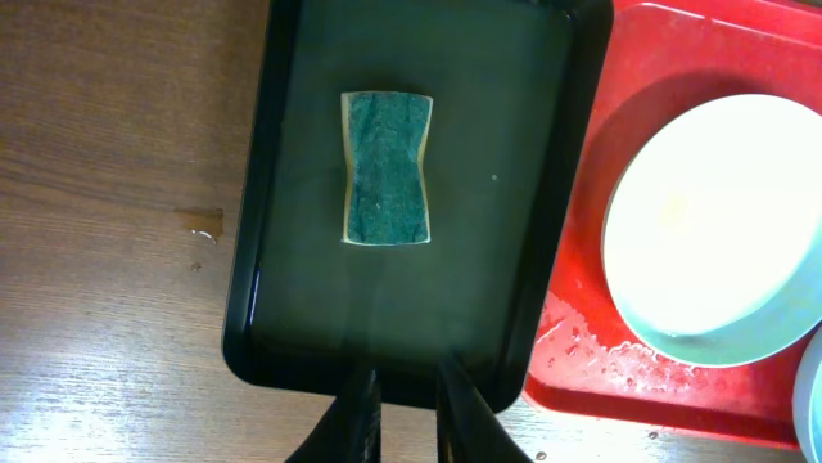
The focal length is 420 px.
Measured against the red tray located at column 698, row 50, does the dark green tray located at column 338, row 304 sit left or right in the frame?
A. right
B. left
B.
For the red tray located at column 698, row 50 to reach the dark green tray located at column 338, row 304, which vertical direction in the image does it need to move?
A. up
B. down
B.
